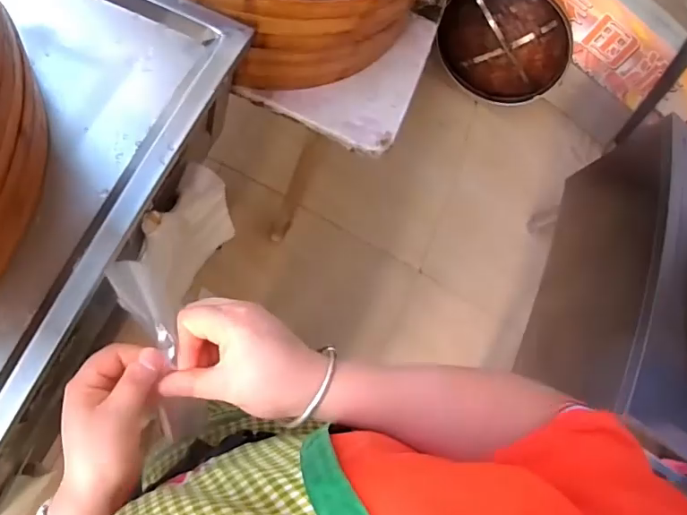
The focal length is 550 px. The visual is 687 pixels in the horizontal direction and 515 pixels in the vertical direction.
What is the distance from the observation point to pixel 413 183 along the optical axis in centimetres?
152.8

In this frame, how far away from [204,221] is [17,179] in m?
0.323

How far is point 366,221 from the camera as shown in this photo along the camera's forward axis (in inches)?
58.09

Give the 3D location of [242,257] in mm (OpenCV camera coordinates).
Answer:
(-251, 0, 1350)

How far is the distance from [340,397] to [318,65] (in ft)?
1.449

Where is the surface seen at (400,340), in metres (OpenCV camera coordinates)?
(0.157, 0.215, 1.446)

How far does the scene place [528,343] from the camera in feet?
4.011

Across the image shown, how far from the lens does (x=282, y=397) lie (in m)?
0.346

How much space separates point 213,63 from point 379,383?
342mm

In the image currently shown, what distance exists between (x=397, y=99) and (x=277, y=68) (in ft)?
0.556

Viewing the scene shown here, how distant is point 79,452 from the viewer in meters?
0.307

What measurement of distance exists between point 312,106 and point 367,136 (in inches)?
3.12

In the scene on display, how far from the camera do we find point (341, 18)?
0.561 metres

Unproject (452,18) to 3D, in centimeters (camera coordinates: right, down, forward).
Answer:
(35.7, -67.7, 148.8)

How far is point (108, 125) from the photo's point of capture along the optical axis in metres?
0.486

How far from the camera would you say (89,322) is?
0.565 meters

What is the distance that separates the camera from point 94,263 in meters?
0.433
